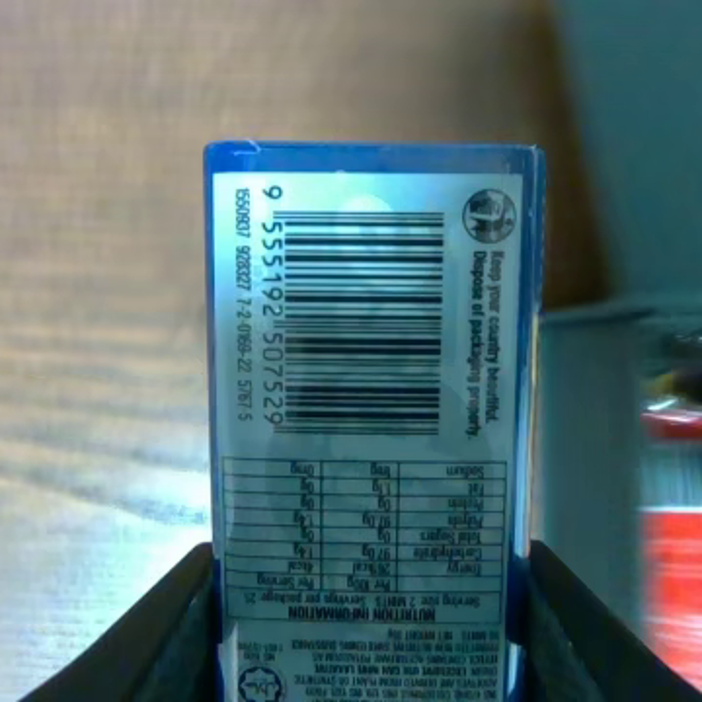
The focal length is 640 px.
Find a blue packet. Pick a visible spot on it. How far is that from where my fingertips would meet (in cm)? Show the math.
Where the fingertips would meet: pixel (357, 575), depth ≈ 9.5 cm
Blue packet: pixel (373, 236), depth ≈ 7.4 cm
Forward = object depth − fingertip depth = 7.4 − 9.5 = -2.1 cm
Right of the fingertips ≈ 0.2 cm
Down from the fingertips ≈ -4.7 cm
Distance = √(forward² + right² + down²) = √((-2.1)² + 0.2² + (-4.7)²) = 5.2 cm
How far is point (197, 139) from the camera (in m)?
0.216
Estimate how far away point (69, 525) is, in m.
0.223
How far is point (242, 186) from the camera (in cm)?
7.4
